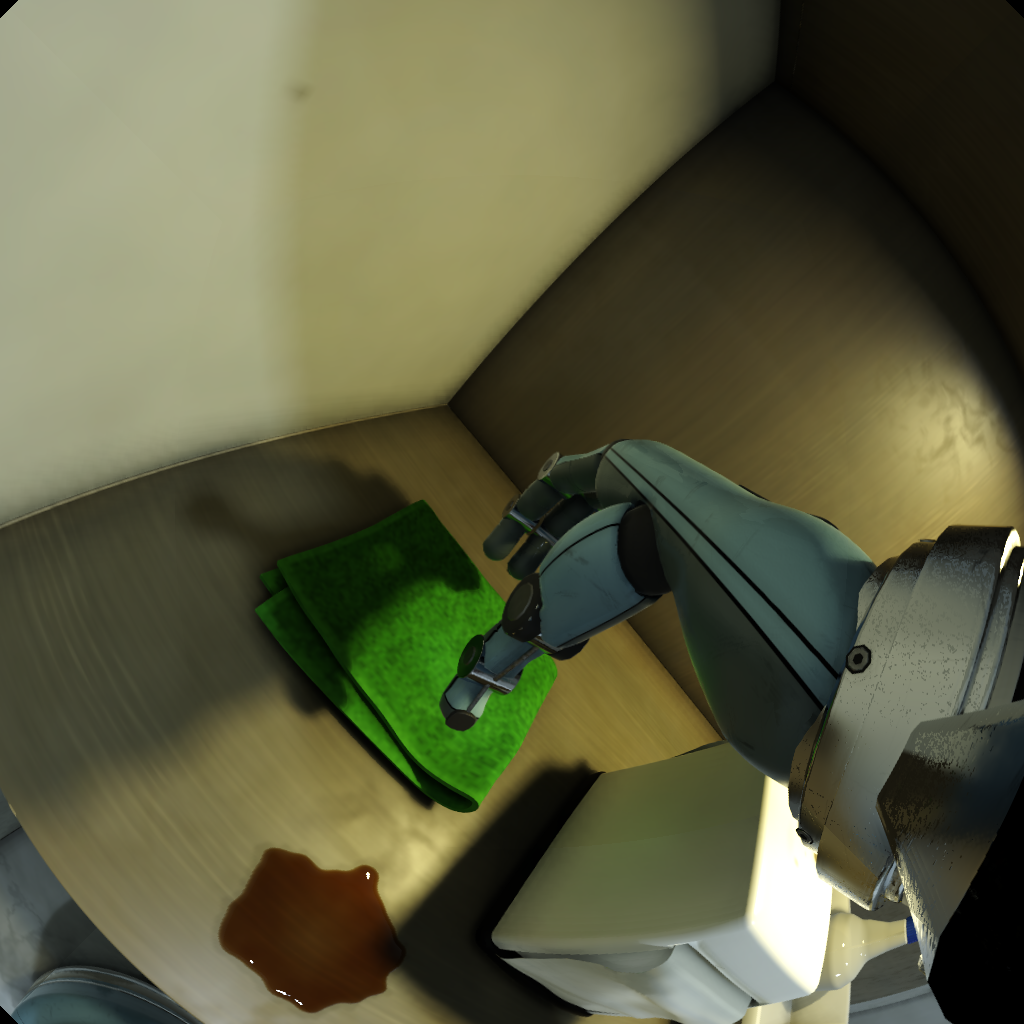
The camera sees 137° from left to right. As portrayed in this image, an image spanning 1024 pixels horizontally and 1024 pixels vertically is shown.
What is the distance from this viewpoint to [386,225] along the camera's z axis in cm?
17.4

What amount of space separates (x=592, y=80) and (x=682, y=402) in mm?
261

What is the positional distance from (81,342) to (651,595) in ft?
0.719

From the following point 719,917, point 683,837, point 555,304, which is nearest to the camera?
point 719,917

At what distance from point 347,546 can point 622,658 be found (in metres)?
0.274

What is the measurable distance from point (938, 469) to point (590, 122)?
38.6cm

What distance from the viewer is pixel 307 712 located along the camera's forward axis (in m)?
0.178

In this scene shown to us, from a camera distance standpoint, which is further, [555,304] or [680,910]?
[555,304]

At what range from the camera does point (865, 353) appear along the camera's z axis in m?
0.251

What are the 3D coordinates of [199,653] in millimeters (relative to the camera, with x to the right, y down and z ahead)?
(-147, 66, 156)

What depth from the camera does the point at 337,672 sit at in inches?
7.51

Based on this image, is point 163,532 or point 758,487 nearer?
point 163,532

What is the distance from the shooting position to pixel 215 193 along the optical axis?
96mm

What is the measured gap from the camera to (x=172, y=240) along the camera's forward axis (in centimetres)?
9.8

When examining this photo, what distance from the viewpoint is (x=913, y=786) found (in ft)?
0.057

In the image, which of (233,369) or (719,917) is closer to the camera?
(719,917)

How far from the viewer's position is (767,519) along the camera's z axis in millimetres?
69

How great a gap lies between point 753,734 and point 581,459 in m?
0.132

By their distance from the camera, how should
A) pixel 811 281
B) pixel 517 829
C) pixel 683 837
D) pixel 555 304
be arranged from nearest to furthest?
pixel 683 837 → pixel 517 829 → pixel 811 281 → pixel 555 304

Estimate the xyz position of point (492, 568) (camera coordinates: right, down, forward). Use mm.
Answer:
(-15, 45, 337)

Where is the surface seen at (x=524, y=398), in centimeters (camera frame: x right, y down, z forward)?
(1.2, -10.9, 40.3)

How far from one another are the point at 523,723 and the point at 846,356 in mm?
370

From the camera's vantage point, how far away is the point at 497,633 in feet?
0.478
